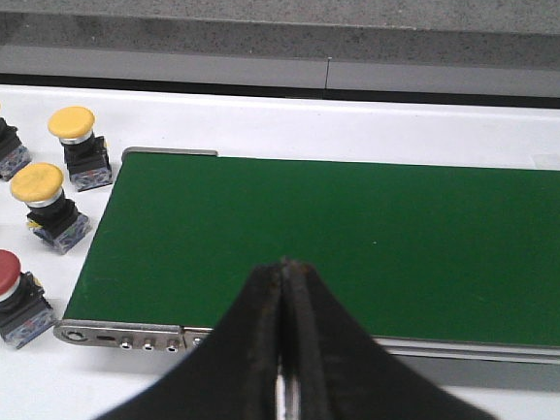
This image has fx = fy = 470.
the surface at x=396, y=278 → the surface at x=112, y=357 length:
213 millimetres
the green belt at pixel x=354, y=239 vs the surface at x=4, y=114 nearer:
the green belt at pixel x=354, y=239
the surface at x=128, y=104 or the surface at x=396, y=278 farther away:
the surface at x=128, y=104
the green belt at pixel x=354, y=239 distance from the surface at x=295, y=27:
243 millimetres
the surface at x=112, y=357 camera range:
356 millimetres
